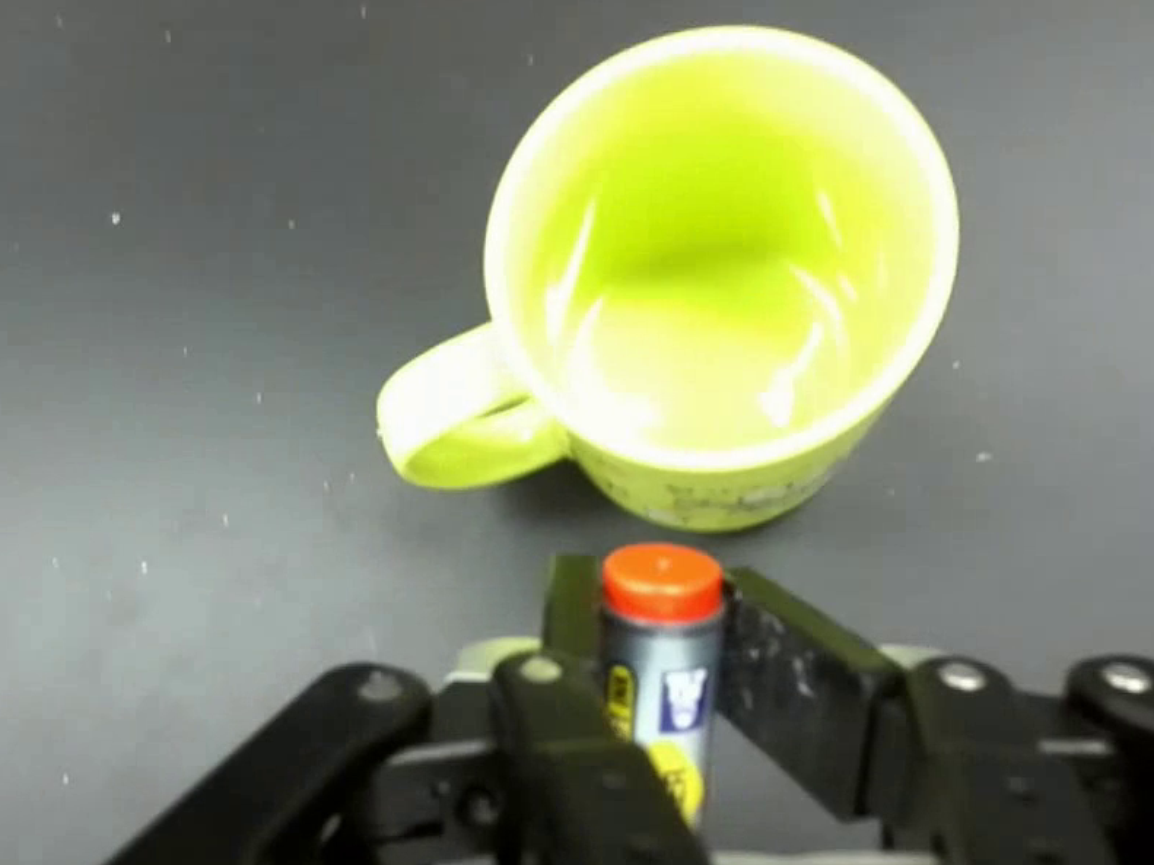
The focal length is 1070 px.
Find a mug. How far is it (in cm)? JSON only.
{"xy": [718, 247], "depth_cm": 26.1}
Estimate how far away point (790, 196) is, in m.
0.234
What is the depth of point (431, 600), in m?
0.295
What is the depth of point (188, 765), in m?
0.302
